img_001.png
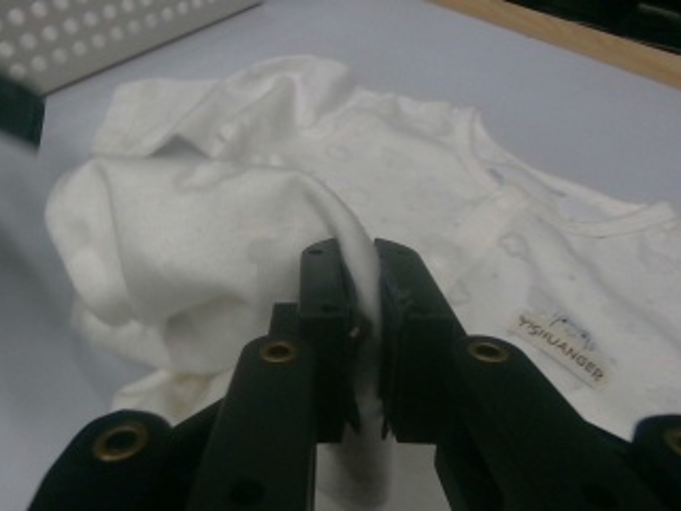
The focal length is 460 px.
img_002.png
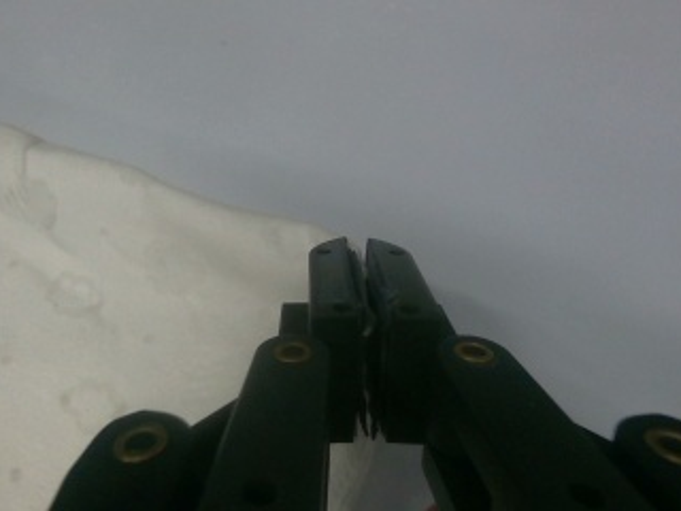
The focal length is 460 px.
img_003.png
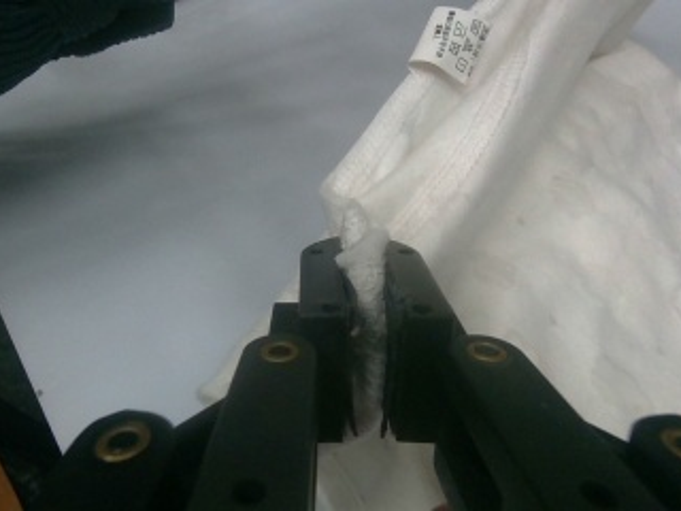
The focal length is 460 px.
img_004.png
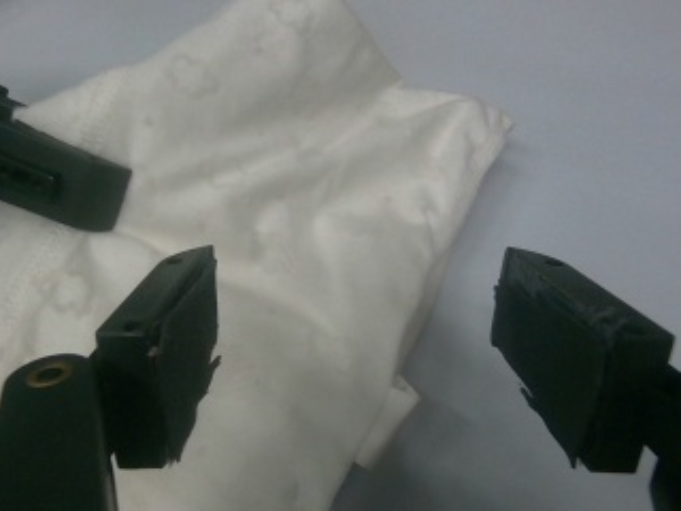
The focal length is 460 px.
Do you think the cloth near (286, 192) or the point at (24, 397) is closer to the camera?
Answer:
the point at (24, 397)
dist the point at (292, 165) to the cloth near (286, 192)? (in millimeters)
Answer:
11 mm
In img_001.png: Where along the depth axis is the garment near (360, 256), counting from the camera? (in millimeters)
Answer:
95 mm
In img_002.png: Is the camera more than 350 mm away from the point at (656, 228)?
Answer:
no
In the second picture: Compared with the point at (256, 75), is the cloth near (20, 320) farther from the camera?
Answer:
no
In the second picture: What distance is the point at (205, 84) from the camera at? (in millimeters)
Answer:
191 mm
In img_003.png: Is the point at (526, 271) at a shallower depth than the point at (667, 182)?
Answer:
yes
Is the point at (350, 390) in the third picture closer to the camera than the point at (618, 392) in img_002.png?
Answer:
yes
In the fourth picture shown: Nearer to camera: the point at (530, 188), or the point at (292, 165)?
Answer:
the point at (292, 165)
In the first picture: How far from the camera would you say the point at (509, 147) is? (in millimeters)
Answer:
285 mm
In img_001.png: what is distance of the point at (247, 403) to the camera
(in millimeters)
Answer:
61 mm
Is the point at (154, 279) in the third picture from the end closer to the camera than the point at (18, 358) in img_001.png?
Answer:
yes
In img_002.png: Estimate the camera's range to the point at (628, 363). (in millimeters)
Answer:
136 mm
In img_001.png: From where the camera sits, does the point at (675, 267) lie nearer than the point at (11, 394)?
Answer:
no
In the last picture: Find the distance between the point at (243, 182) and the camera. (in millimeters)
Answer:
161 mm
